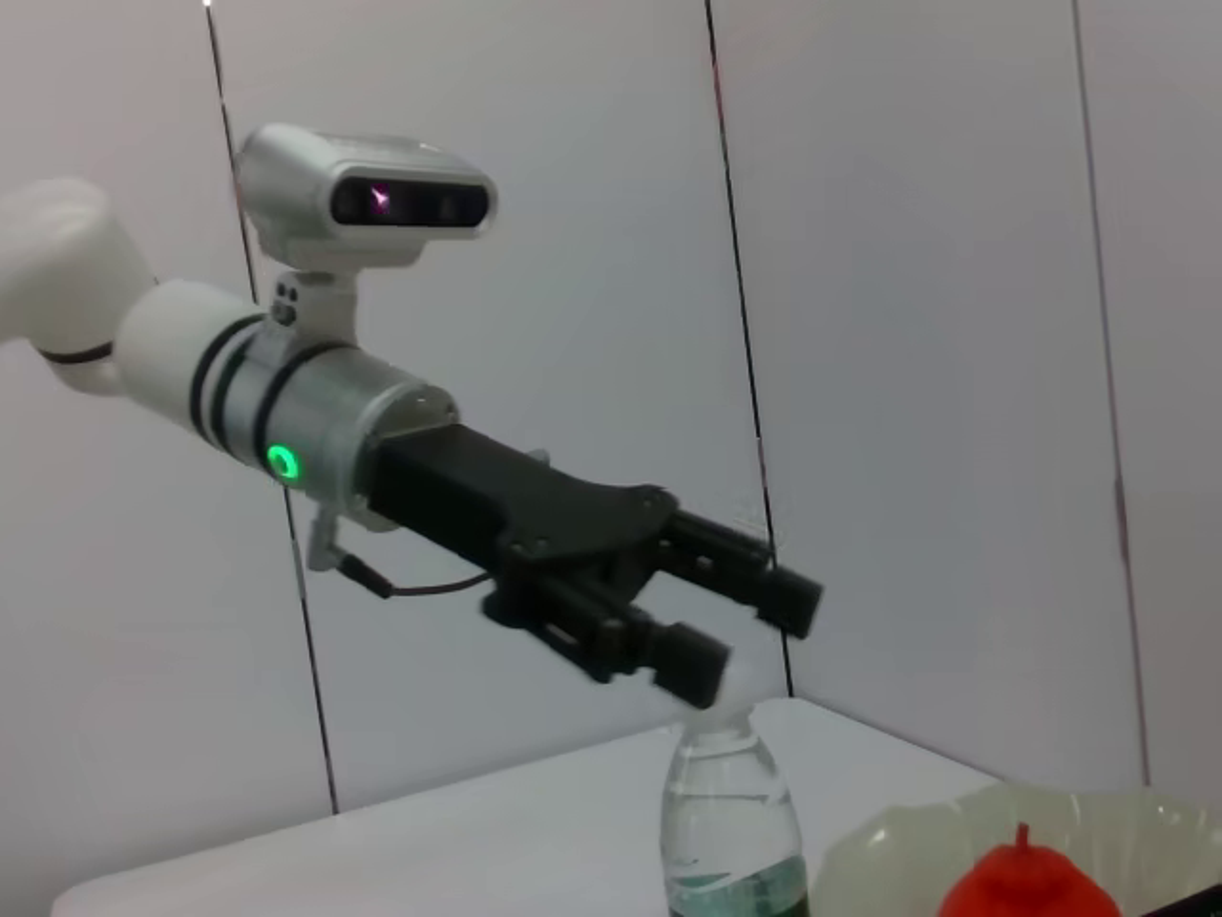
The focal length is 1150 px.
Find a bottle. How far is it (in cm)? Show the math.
Position in the image: (732, 839)
Endpoints: (663, 821), (792, 811)
Span in the image = √((792 - 663)² + (821 - 811)²) = 129 px
Actual span ≈ 5.4 cm
Depth = focal length · actual span / span in the image = 1150 · 5.4 / 129 = 48.1 cm
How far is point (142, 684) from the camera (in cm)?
85.0
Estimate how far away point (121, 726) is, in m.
0.846
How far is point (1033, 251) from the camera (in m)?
0.686
